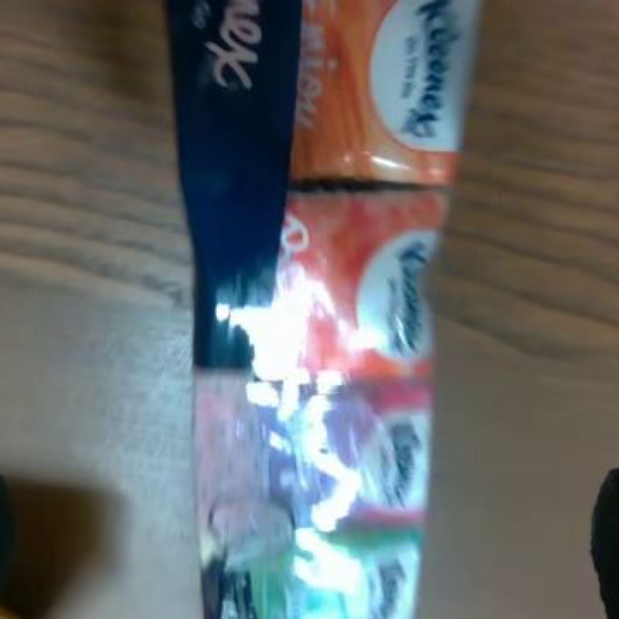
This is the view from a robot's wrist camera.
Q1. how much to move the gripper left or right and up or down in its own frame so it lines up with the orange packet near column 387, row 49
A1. Right 26 mm and up 70 mm

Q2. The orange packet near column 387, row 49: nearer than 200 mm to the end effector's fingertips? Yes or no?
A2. Yes

